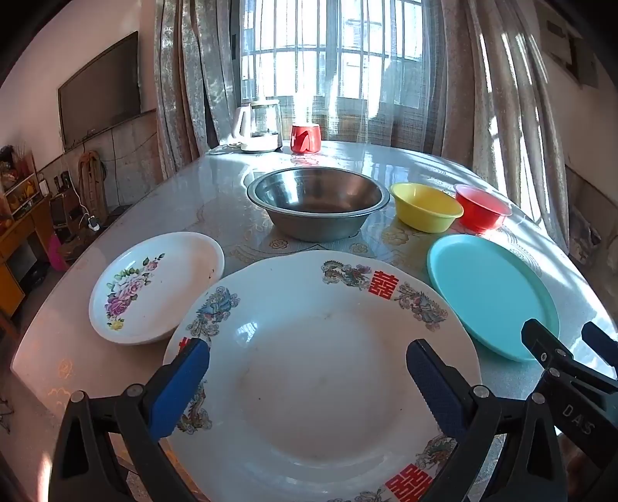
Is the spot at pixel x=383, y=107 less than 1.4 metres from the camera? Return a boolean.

true

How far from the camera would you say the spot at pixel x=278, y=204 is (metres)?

0.32 metres

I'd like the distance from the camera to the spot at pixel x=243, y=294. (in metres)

0.17 metres

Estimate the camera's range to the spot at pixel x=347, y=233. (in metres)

0.27 metres

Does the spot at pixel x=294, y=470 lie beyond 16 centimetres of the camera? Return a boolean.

false

